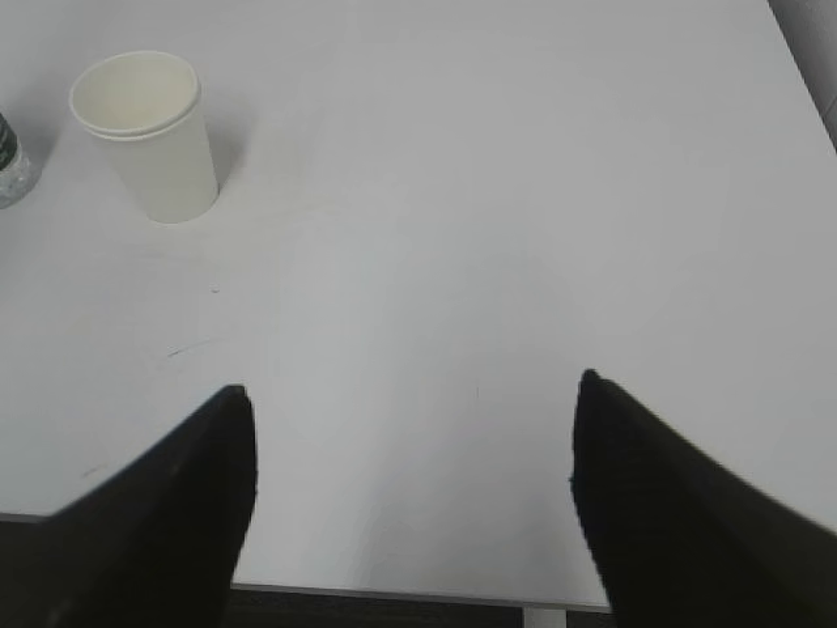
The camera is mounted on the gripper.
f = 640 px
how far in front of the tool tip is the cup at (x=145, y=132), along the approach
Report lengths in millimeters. 258 mm.
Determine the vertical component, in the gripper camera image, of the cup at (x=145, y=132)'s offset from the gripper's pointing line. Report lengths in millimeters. Up by 6 mm.
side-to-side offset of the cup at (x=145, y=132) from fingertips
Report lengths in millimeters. Left by 141 mm.
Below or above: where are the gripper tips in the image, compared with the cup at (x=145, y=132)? Below.
